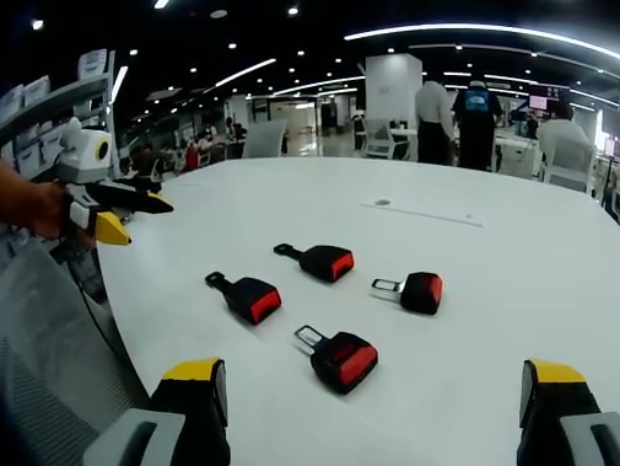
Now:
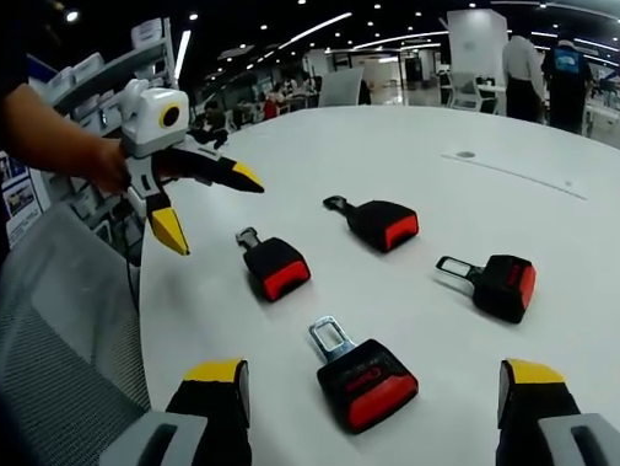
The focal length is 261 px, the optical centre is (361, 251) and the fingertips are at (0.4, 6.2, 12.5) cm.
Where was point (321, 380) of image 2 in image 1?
[313, 363]
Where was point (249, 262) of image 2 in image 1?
[232, 297]
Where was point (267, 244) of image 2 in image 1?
[241, 282]
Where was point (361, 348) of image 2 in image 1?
[335, 338]
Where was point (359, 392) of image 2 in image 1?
[344, 360]
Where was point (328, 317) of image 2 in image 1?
[305, 324]
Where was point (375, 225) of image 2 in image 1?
[322, 263]
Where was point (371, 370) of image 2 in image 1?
[347, 346]
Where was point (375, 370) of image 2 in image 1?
[350, 346]
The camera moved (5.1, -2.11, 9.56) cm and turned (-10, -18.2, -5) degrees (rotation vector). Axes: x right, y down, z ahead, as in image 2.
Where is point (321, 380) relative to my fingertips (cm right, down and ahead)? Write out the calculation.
Same point in image 1: (313, 363)
Lens distortion: large, but it mostly cancels out here
With the camera's turn undone = (313, 363) rotated by (10, 18.2, 5) degrees = (390, 310)
Disparity in y = 310 − 380 = -70 px
Pixels from centre = 310 − 251 = 59 px
Depth = (focal length × move down − pixels from centre × move ahead) / disparity = (261 × (-2.11) − 59 × 9.56) / (-70) = (-550.71 − 564.04) / (-70) = -1114.75 / (-70) = 15.9 cm
Right of the camera ≈ -2.8 cm
Down from the camera ≈ 8.7 cm
Offset = (right, down, depth) − fingertips = (-2.8, 8.7, 15.9) − (0.4, 6.2, 12.5) = (-3.2, 2.5, 3.4) cm
Would closing now pinch that exact spot? no
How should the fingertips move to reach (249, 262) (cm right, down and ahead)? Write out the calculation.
Same point in image 1: (232, 297)
Lens distortion: too large to triangulate
Estimated depth ≈ 25.1 cm
Right of the camera ≈ -11.5 cm
Down from the camera ≈ 1.2 cm
Offset = (right, down, depth) − fingertips = (-11.5, 1.2, 25.1) − (0.4, 6.2, 12.5) = (-11.9, -5.0, 12.6) cm
Would closing now pinch that exact spot? no
